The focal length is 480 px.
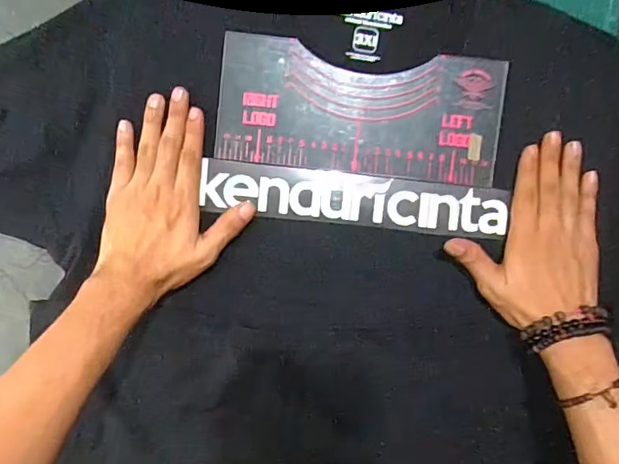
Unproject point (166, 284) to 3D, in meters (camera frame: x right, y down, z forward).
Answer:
(-0.126, 0.046, 0.424)

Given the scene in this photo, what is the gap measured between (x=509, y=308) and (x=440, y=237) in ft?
0.29

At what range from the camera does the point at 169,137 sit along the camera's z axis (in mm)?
432

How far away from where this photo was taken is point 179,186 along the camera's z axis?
428 mm

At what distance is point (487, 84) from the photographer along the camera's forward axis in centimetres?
44.1

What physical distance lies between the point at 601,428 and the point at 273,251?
30.2cm

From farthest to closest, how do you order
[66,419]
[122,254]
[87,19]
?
[87,19], [122,254], [66,419]

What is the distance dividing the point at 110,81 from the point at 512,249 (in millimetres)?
399

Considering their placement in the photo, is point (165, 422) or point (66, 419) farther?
point (165, 422)

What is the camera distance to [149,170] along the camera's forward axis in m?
0.43

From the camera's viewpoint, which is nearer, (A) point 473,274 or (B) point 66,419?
(B) point 66,419

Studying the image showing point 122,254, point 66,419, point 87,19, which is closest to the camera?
point 66,419

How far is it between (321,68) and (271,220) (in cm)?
14.8

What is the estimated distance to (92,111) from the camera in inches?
17.52

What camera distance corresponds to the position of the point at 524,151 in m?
0.45

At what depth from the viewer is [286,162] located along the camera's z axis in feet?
1.47

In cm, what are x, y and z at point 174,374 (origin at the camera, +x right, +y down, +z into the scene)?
(-13.1, 13.7, 46.5)

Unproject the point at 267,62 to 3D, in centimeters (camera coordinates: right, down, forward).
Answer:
(-3.9, -15.5, 44.0)

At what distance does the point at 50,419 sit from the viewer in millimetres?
325

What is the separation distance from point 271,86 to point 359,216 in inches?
5.71

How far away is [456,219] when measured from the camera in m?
0.45

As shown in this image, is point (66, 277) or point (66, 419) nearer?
point (66, 419)

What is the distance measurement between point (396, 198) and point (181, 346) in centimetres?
25.1
